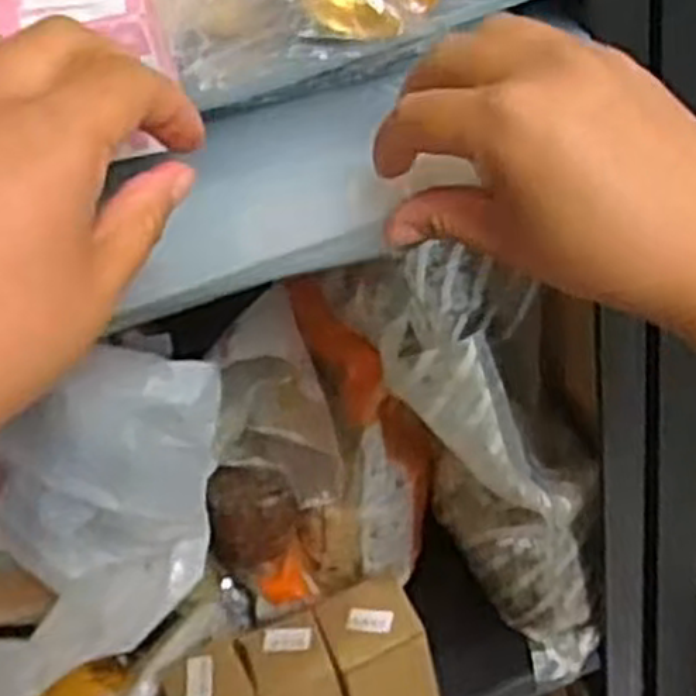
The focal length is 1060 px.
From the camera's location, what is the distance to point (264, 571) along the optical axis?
77.2 cm

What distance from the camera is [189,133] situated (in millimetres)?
335

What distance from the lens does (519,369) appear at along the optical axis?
77.5 cm

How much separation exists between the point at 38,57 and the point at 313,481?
445 millimetres

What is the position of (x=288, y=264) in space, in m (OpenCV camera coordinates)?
(-0.020, -0.030, 0.373)

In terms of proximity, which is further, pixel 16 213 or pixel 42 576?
pixel 42 576

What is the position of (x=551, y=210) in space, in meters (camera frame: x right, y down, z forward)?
(0.060, -0.041, 0.307)

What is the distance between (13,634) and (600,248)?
517 mm

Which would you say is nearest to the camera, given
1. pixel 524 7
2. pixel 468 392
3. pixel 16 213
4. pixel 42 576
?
pixel 16 213

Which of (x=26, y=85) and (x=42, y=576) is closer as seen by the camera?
(x=26, y=85)

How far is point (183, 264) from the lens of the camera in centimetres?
48.8

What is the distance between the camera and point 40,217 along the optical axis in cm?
26.4

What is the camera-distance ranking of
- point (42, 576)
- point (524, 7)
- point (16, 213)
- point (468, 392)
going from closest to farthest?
point (16, 213), point (524, 7), point (468, 392), point (42, 576)

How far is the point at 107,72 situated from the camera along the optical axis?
11.28 inches

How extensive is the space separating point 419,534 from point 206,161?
0.430m

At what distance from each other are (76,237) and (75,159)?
0.019 m

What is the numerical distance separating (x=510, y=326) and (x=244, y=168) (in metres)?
0.331

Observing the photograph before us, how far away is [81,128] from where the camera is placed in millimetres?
274

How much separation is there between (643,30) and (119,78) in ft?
0.875

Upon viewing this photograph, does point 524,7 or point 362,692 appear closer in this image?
point 524,7

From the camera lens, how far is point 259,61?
1.401ft

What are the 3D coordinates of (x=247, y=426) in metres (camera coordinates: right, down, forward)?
(-0.060, 0.047, 0.672)

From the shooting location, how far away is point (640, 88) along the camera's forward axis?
31.6 centimetres
